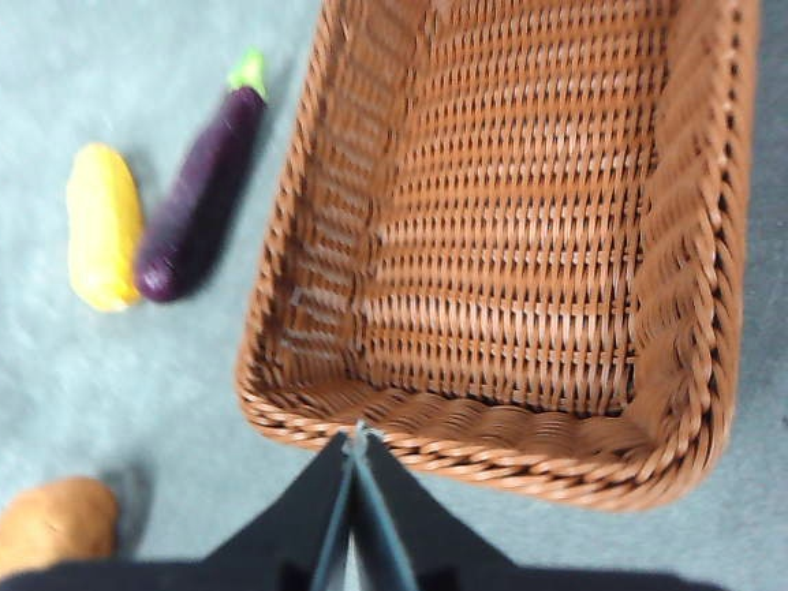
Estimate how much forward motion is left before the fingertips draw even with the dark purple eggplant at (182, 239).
249 millimetres.
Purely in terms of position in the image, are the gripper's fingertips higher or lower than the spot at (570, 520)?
Higher.
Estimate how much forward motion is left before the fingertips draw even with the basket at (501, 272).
164 millimetres.
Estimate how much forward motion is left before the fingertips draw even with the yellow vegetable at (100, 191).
305 millimetres.
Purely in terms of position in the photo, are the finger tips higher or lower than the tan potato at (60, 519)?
Higher.
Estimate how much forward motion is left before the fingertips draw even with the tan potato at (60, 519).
151 millimetres.
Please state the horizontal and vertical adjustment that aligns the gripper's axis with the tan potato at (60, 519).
Left: 157 millimetres, then down: 140 millimetres.
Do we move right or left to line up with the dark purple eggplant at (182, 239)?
Left.
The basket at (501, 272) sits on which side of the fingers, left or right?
Right.
